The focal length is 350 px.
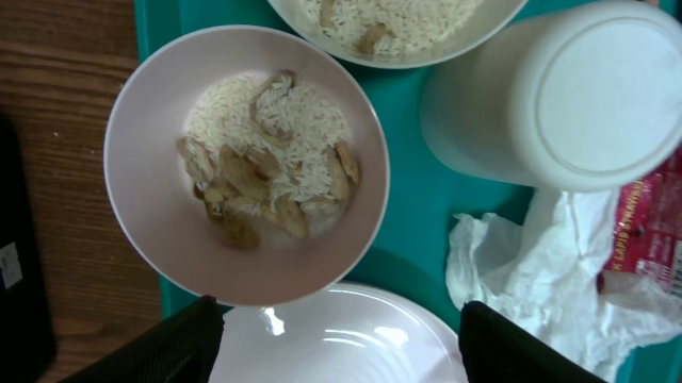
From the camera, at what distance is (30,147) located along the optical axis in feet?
0.624

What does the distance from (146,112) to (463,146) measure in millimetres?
133

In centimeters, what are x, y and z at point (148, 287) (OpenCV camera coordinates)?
(-11.8, 5.8, 21.0)

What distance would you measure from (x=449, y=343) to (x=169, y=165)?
182mm

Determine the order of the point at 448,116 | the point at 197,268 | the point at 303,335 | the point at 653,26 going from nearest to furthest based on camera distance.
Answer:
the point at 653,26, the point at 448,116, the point at 197,268, the point at 303,335

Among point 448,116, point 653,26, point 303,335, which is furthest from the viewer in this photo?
point 303,335

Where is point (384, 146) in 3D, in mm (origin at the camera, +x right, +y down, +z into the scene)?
(17, -19, 141)

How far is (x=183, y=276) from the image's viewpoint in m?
0.161

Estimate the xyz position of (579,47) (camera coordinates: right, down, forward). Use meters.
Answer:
(0.066, -0.041, 0.095)

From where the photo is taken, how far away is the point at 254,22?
174 mm

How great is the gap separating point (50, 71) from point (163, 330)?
18.6cm

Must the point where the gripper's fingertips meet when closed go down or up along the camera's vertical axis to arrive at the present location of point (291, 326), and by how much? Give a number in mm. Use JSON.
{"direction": "down", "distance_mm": 47}

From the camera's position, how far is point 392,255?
20.2cm

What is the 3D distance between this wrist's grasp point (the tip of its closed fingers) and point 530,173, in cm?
7.3

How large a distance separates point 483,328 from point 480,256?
0.107 meters

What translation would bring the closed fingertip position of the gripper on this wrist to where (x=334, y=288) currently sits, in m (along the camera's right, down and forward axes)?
(-0.003, 0.021, 0.101)

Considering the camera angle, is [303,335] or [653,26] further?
[303,335]

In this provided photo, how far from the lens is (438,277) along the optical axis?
0.671 ft

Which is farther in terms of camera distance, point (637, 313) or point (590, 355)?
point (590, 355)

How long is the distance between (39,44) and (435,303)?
10.23 inches

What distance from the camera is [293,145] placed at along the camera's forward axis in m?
0.175

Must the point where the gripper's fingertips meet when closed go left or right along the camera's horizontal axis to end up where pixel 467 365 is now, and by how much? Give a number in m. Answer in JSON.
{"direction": "right", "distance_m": 0.034}

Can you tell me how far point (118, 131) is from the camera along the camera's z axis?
0.140 meters

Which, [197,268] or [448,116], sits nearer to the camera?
[448,116]

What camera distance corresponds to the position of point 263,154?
173 millimetres

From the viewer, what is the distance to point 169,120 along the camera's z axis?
158 mm

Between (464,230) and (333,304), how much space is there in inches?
3.40
